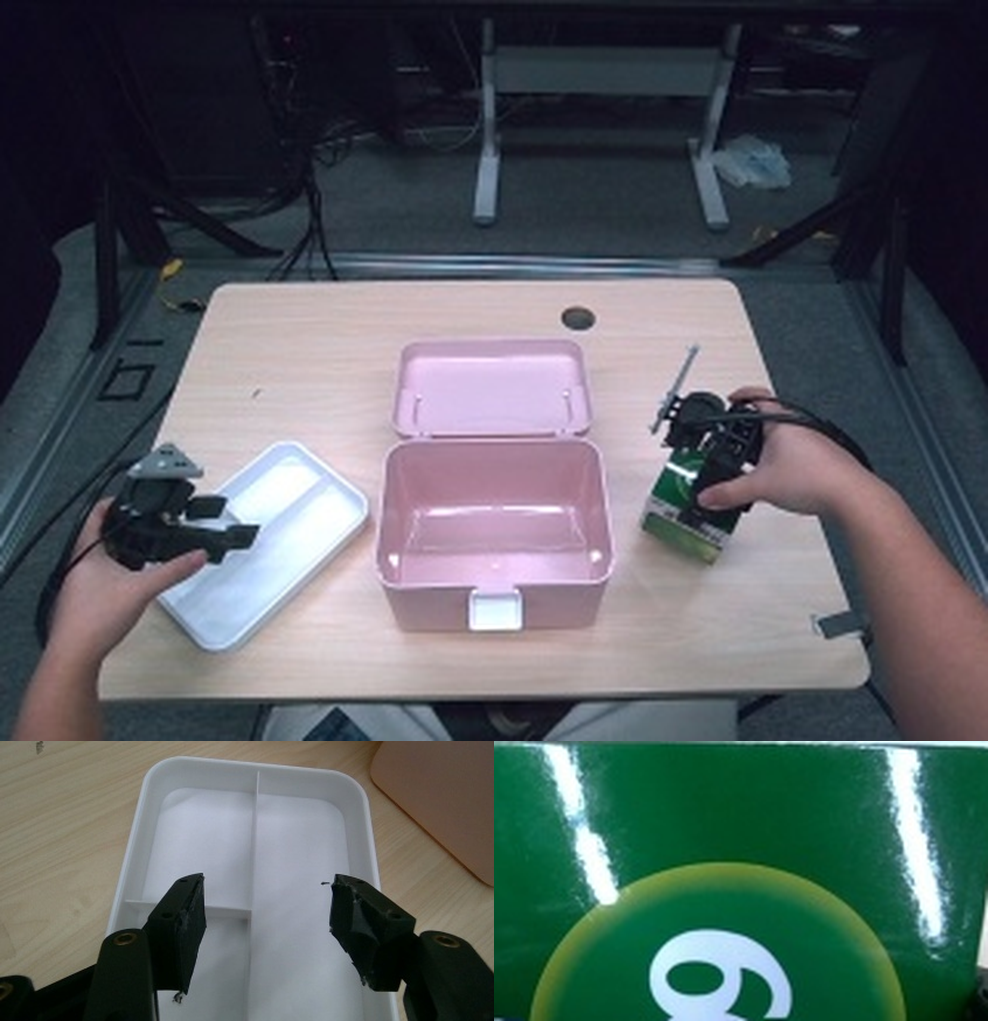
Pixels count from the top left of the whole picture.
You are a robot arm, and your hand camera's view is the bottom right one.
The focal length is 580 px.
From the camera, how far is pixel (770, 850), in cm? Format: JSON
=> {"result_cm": 8}
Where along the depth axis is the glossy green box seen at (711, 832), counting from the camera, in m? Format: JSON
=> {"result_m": 0.08}
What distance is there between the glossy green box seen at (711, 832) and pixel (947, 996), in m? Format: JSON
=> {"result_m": 0.04}
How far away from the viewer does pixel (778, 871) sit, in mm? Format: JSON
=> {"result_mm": 78}
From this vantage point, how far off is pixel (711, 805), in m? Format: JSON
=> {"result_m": 0.08}
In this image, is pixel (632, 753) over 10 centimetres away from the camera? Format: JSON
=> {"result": false}
